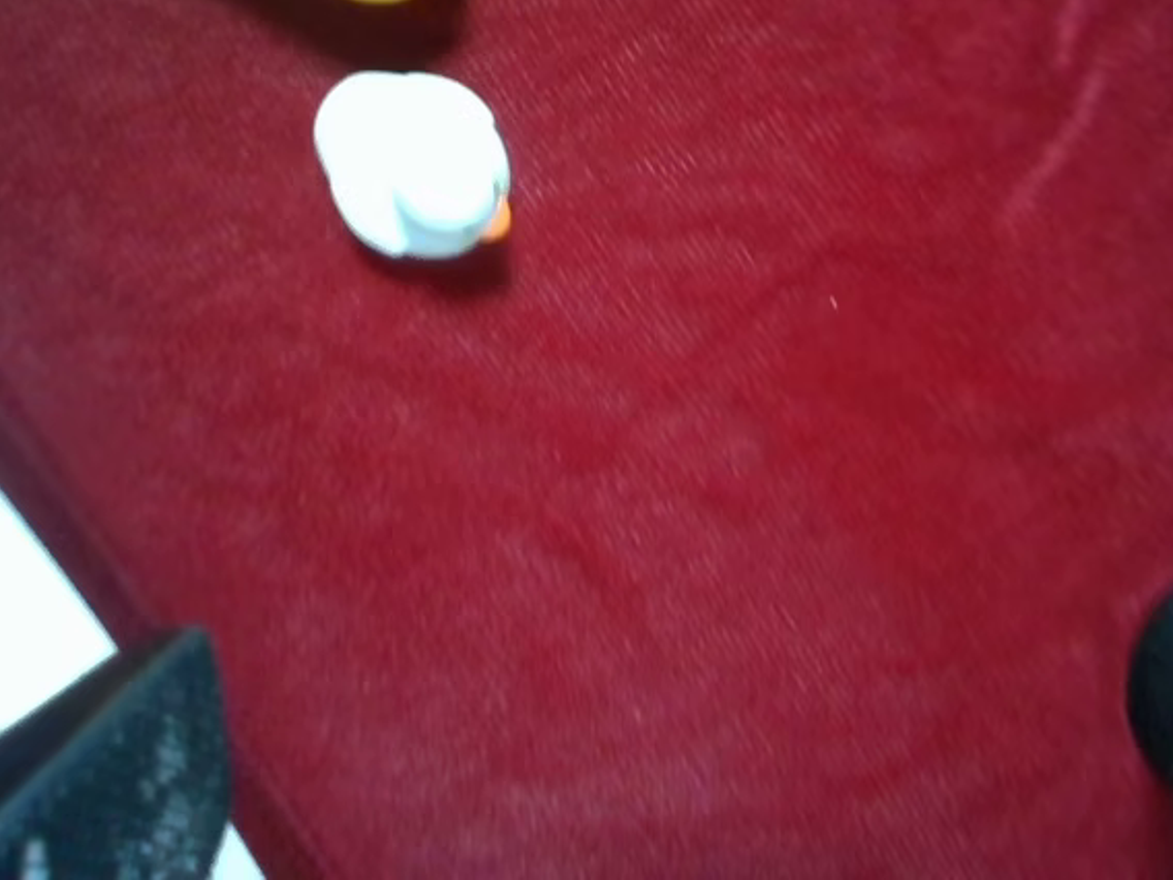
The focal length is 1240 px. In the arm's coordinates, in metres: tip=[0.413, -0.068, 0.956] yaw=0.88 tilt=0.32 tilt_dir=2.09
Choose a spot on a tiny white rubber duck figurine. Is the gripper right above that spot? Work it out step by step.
Tiny white rubber duck figurine: at (411, 151)
Going straight down, the gripper lands at: (572, 425)
Offset right in the picture ≈ -0.040 m
Offset up in the picture ≈ 0.072 m
Picture right, in the arm's axes = (cos(yaw), sin(yaw)) = (cos(0.88), sin(0.88)) = (0.637, 0.771)
Picture up, in the arm's axes = (-sin(yaw), cos(yaw)) = (-0.771, 0.637)
Move = offset right · picture right + offset up · picture up = -0.040 · (0.637, 0.771) + 0.072 · (-0.771, 0.637) = (-0.081, 0.015) m
Goal = tip + move = (0.413, -0.068) + (-0.081, 0.015) = (0.332, -0.053) m
Distance to move = √((-0.081)² + 0.015²) = 0.082 m
Lined up (within 0.02 m)? 0.082 ≥ 0.02, so no
